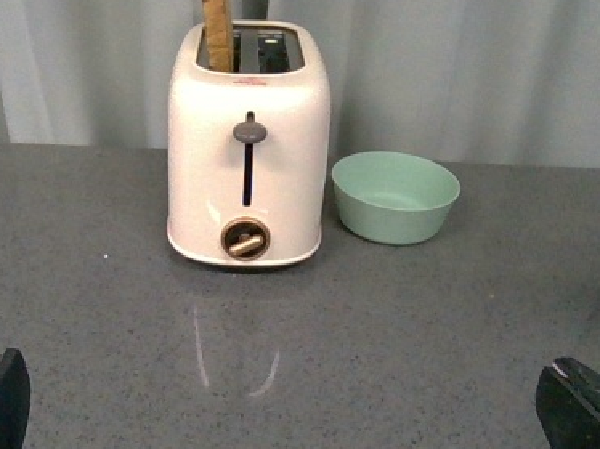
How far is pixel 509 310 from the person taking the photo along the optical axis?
53.9cm

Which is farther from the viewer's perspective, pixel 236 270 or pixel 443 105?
pixel 443 105

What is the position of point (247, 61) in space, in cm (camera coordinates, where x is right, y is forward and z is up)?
(-4.4, 53.8, 13.6)

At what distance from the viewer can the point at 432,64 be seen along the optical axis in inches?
28.01

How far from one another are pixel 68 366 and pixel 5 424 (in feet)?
1.223

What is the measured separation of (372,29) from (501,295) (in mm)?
321

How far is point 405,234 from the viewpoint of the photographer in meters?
0.597

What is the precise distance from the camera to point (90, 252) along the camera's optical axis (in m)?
0.559

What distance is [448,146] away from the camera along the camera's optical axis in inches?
30.86

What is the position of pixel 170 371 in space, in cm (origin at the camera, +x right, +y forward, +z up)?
(-9.0, 43.9, -10.3)

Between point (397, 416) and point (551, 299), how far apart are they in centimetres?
20.7

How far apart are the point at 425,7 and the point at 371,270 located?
0.292m

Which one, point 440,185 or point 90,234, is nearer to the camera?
point 90,234

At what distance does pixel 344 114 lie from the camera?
30.24 inches

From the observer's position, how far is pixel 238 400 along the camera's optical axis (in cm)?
42.1

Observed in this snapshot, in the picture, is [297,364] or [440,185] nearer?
[297,364]

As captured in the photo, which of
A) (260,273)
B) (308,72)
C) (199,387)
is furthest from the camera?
(260,273)

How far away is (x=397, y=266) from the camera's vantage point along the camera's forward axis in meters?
0.581

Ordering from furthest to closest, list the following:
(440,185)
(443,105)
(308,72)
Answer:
1. (443,105)
2. (440,185)
3. (308,72)

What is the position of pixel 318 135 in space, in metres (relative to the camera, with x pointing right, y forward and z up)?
(0.013, 0.490, 0.067)

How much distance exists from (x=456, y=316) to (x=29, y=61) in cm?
51.1

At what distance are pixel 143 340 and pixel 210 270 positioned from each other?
0.349 ft

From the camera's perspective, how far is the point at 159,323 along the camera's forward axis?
48.3 centimetres
